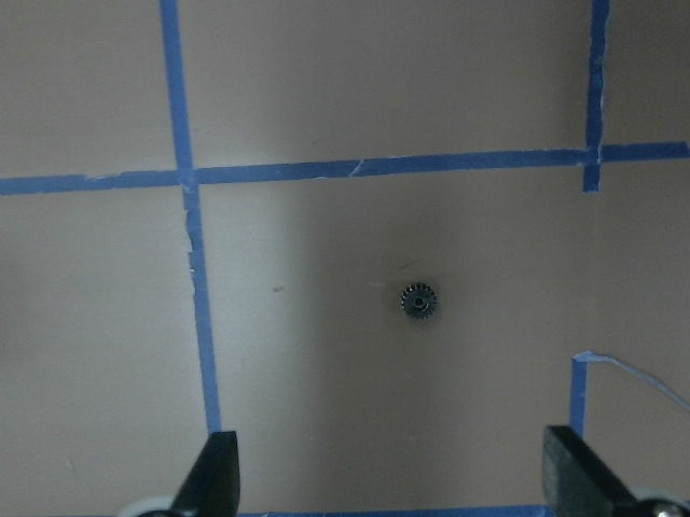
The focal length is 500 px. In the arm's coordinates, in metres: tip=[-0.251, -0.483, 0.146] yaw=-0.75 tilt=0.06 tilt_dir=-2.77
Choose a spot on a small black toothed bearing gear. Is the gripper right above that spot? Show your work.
Small black toothed bearing gear: pixel (417, 301)
Spot straight below the gripper: (375, 308)
Error right in the picture ~ 0.026 m
Error up in the picture ~ 0.005 m
Picture right, in the arm's axes = (cos(yaw), sin(yaw)) = (cos(-0.75), sin(-0.75)) = (0.732, -0.682)
Picture up, in the arm's axes = (-sin(yaw), cos(yaw)) = (0.682, 0.732)
Move = error right * picture right + error up * picture up = 0.026 * (0.732, -0.682) + 0.005 * (0.682, 0.732) = (0.022, -0.014) m
New position = tip + move = (-0.251, -0.483) + (0.022, -0.014) = (-0.229, -0.497) m
Distance to move = sqrt(0.022**2 + (-0.014)**2) = 0.026 m
Lined up (within 0.02 m)? 0.026 >= 0.02, so no
